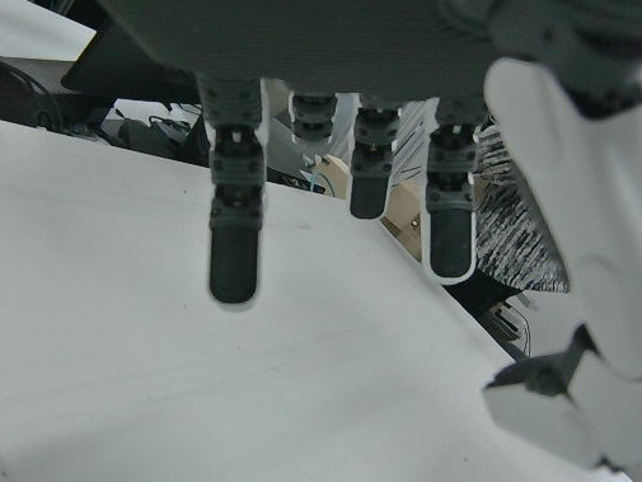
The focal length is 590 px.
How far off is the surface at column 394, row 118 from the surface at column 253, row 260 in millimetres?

73

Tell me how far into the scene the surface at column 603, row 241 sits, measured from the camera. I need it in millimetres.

80

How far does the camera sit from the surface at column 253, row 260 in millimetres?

179

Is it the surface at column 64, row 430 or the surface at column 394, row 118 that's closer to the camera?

surface at column 394, row 118

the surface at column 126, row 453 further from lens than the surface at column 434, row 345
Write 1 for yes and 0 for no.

0

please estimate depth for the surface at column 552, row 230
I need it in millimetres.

87

